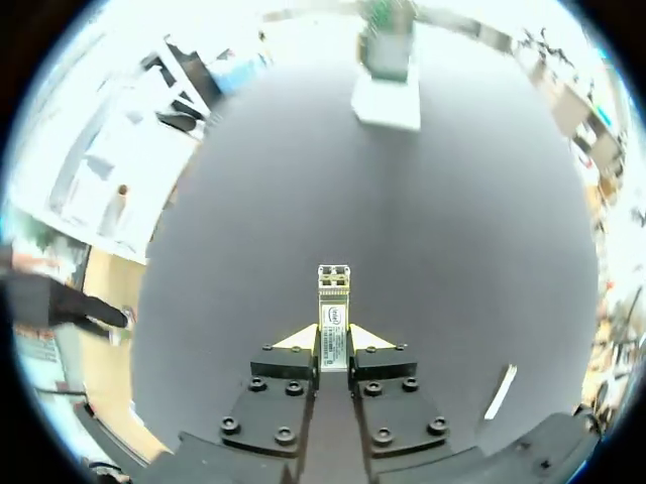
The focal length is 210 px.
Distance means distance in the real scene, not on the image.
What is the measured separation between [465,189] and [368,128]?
0.431ft

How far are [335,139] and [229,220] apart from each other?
0.149 metres

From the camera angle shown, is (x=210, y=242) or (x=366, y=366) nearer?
(x=366, y=366)

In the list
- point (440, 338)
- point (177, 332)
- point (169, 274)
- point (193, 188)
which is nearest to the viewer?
point (440, 338)

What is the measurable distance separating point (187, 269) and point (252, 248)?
89 millimetres

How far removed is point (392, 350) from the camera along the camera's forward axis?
0.284 feet

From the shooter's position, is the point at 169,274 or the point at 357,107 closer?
the point at 169,274

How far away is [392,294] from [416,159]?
145 mm

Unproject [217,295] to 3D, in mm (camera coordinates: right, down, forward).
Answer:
(-114, 49, 184)

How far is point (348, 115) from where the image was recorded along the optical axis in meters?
0.233

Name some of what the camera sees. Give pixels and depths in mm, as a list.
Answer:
- optical module [334,321]: 106 mm

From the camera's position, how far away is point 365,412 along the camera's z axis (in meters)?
0.056

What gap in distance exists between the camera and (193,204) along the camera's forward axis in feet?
0.725

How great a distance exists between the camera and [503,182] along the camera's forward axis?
186mm

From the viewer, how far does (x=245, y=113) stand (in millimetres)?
262

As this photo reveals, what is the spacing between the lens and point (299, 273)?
7.21 inches

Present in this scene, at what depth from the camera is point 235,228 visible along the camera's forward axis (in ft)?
0.667

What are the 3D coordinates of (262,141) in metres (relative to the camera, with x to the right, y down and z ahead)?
(-0.089, -0.133, 0.235)
